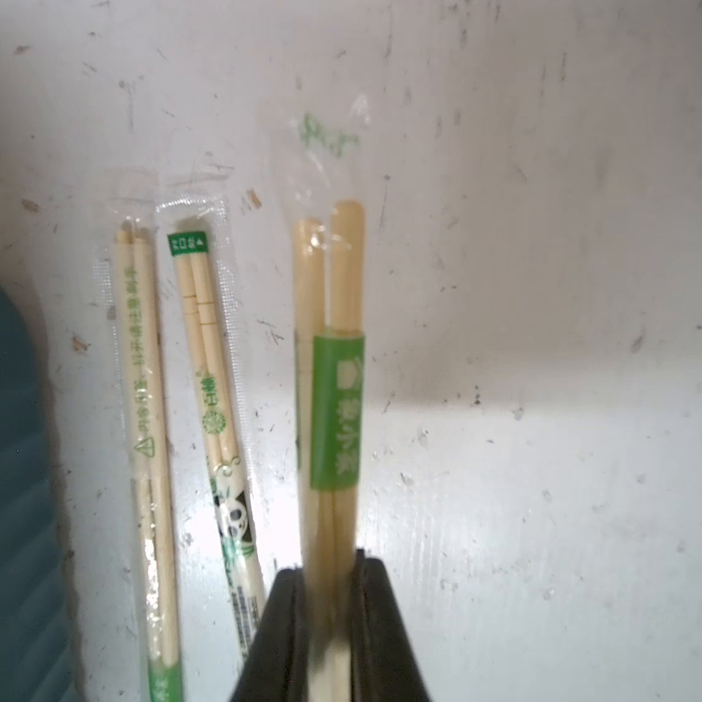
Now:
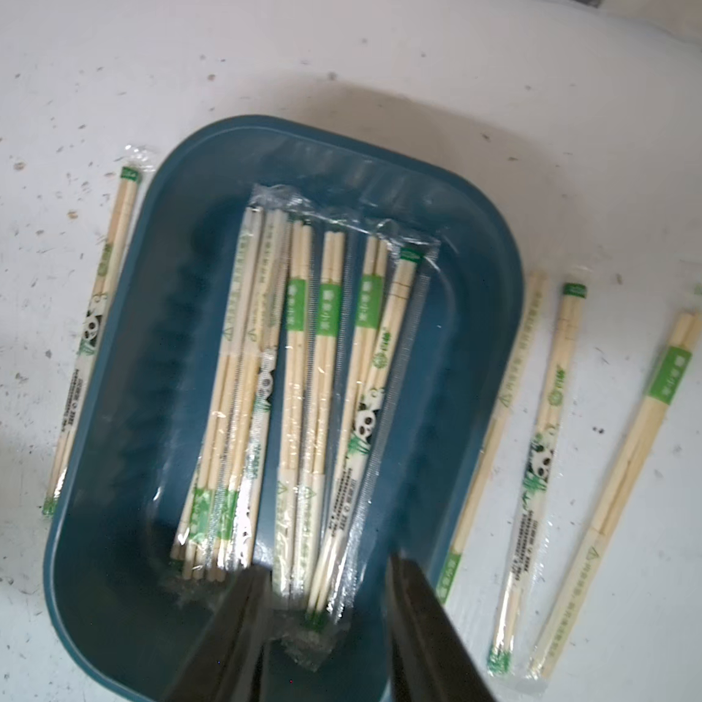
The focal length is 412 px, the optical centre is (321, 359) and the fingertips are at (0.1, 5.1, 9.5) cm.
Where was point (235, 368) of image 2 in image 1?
out of view
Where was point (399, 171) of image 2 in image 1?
out of view
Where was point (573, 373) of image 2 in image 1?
[236, 373]
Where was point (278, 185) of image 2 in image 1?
out of view
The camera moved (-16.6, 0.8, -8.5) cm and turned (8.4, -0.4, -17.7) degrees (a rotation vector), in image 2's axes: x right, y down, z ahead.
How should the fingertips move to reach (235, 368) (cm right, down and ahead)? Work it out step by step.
Match in image 1: out of view, so can't triangulate
Depth ≈ 22.9 cm
Right of the camera = (x − centre x) × depth ÷ focal length = (235 − 321) × 22.9 ÷ 412 = -4.8 cm
Down from the camera = (y − centre y) × depth ÷ focal length = (368 − 359) × 22.9 ÷ 412 = 0.5 cm
From the fingertips = (right, down, depth) − fingertips = (-4.8, 0.5, 22.9) − (0.1, 5.1, 9.5) = (-4.9, -4.6, 13.4) cm
Is that point where the fingertips would close? no
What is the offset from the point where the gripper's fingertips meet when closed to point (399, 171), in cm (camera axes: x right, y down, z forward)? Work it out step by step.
Match in image 1: out of view, so can't triangulate
Depth ≈ 16.9 cm
Right of the camera ≈ 3.2 cm
Down from the camera ≈ -7.2 cm
From the fingertips = (right, down, depth) − fingertips = (3.2, -7.2, 16.9) − (0.1, 5.1, 9.5) = (3.1, -12.3, 7.4) cm
Is that point where the fingertips would close? no
